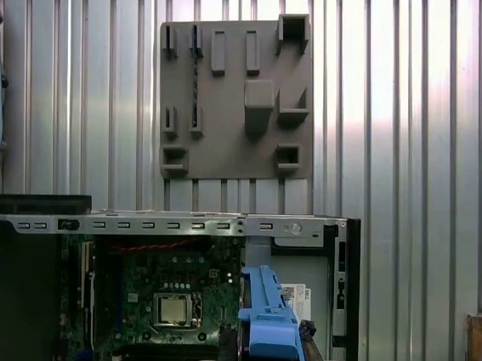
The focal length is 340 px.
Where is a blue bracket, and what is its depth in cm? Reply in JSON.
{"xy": [274, 340], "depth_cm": 12.3}
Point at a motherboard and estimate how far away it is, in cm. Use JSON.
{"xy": [147, 305], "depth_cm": 45.1}
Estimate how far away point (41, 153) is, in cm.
46.9
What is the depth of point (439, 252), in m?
0.462
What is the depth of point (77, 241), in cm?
45.3
